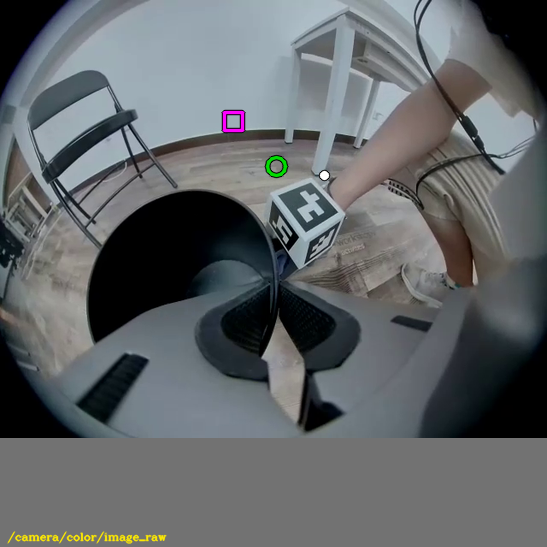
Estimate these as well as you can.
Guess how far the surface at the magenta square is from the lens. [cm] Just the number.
87.8
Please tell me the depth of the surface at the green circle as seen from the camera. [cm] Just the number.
71.1
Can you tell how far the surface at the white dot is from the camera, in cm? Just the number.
67.5
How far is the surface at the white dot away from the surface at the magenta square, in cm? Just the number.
83.5
